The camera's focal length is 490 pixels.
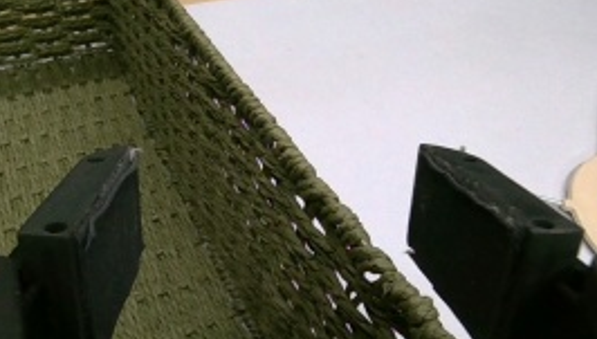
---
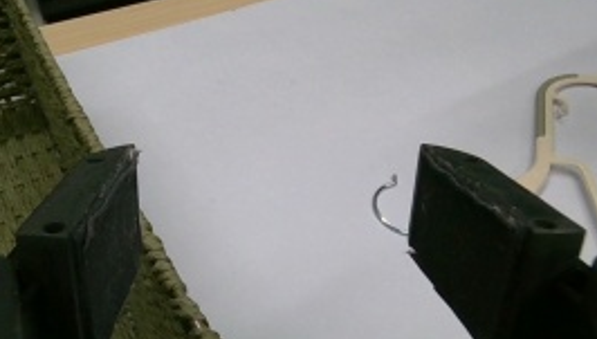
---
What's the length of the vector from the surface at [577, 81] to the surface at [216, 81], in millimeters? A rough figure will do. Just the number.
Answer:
326
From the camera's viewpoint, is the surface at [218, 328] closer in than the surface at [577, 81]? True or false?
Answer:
true
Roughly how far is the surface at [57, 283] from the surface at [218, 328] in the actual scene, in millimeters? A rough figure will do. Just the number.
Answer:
197
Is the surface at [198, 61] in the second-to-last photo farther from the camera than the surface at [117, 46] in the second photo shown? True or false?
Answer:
false
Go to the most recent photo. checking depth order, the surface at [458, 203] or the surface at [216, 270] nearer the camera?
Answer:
surface at [458, 203]
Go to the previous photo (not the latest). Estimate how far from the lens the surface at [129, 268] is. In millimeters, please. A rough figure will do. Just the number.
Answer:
92
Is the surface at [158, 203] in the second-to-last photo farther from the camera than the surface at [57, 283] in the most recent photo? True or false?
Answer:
true
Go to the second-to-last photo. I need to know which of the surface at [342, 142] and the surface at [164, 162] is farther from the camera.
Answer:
surface at [342, 142]
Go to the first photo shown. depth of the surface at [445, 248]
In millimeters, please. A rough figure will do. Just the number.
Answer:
96
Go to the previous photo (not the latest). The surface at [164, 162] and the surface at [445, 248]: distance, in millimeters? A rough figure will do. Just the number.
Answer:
236
